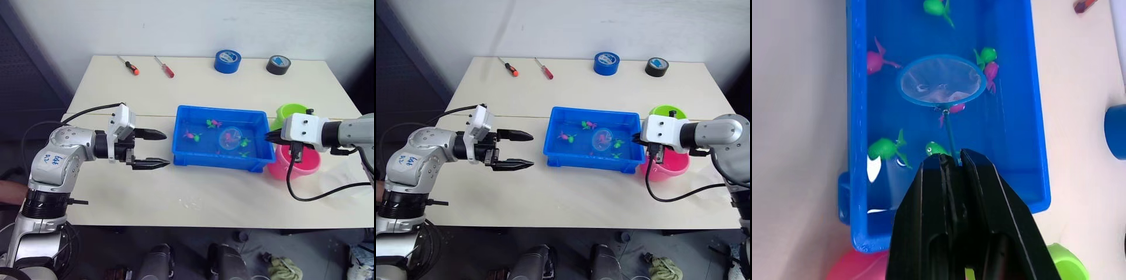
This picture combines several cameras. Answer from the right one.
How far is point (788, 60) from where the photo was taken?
179 mm

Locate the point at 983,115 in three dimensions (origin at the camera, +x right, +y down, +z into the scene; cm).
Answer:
(5.2, -2.7, 26.9)

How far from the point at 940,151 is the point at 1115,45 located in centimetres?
50.7

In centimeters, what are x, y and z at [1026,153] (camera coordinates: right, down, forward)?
(9.0, 1.6, 23.5)

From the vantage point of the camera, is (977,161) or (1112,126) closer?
(977,161)

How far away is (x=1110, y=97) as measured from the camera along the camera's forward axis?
44.6 centimetres

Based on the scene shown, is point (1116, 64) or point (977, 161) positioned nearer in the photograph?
point (977, 161)

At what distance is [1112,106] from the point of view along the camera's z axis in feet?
1.459

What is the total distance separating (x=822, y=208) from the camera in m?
0.175

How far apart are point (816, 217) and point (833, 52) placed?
0.135m

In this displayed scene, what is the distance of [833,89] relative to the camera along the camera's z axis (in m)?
0.190

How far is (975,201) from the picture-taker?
0.207 ft

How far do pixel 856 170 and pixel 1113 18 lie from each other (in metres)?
0.623

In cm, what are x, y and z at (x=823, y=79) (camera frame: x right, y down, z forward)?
(-9.6, -4.9, 18.8)

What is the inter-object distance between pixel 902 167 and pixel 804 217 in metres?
0.084

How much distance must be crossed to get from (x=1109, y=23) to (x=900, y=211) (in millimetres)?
617

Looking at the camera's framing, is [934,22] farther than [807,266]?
Yes

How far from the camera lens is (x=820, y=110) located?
0.185 metres

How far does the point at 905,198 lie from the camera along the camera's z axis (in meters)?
0.066

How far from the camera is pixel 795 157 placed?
173mm

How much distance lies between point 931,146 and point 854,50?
108 mm

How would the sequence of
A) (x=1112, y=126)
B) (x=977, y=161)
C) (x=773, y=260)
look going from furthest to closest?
(x=1112, y=126), (x=773, y=260), (x=977, y=161)

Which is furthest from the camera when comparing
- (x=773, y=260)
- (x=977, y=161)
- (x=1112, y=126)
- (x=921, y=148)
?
(x=1112, y=126)
